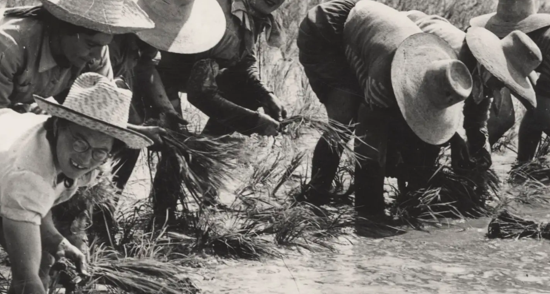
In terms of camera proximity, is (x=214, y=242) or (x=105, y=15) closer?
(x=105, y=15)

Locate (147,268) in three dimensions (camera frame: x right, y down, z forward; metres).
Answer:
(-0.56, 0.53, 4.49)

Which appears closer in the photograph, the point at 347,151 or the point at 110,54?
the point at 110,54

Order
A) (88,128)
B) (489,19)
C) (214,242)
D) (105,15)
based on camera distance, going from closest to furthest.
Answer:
(88,128) → (105,15) → (214,242) → (489,19)

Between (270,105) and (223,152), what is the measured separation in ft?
1.84

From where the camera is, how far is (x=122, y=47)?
4865 mm

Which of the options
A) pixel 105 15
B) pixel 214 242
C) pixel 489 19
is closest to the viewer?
pixel 105 15

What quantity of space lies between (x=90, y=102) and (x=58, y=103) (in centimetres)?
10

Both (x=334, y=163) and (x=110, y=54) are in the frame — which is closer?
(x=110, y=54)

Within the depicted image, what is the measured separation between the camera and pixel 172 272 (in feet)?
14.9

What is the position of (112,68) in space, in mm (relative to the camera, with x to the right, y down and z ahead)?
(-744, -356, 4677)

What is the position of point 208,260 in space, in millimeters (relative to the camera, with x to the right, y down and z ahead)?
(-334, 563, 5155)

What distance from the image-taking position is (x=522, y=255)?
18.3 ft

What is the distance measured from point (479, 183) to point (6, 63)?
3.20 metres

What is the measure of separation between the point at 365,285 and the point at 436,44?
1.42 meters

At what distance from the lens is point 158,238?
16.2ft

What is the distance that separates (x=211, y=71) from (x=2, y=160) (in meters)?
2.12

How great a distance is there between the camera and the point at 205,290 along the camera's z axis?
15.8ft

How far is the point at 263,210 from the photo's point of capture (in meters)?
5.59

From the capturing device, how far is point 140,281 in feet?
14.3

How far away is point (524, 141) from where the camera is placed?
22.6 feet

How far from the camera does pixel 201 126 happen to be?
289 inches

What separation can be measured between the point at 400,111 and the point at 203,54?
112 centimetres
